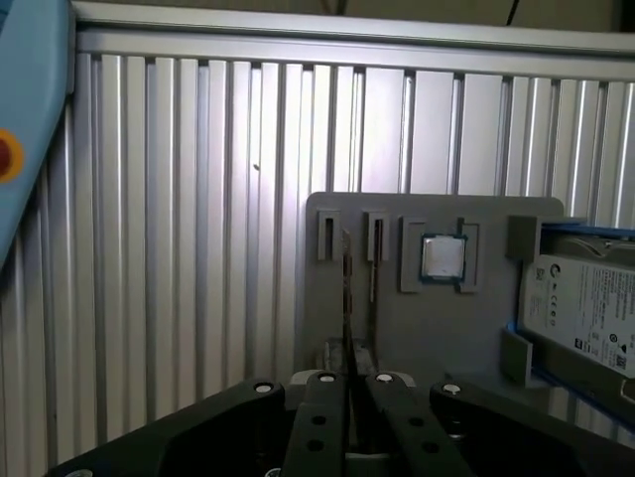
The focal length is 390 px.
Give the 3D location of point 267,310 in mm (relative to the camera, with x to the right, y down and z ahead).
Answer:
(-41, 54, 315)

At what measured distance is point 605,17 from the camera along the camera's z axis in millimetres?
306

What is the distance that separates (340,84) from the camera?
0.302 meters

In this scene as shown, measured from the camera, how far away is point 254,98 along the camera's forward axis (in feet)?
0.985

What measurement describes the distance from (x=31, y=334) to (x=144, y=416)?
0.363 feet

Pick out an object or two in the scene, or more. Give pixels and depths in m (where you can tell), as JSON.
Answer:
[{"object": "grey holder", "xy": [417, 339], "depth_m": 0.312}, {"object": "ram", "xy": [346, 288]}, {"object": "square silver processor", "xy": [443, 256], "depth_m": 0.295}]

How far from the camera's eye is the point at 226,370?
0.318 meters

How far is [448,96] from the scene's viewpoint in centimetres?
30.5

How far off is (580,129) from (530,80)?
57 mm

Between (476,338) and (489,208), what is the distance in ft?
0.343

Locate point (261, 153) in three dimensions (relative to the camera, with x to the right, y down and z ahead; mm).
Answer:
(-44, -69, 304)

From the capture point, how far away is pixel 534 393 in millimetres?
323

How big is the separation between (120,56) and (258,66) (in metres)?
0.103

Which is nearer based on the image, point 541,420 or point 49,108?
point 541,420

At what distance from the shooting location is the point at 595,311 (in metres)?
0.231

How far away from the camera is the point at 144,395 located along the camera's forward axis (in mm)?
316

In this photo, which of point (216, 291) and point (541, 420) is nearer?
point (541, 420)

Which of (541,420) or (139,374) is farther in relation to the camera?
(139,374)
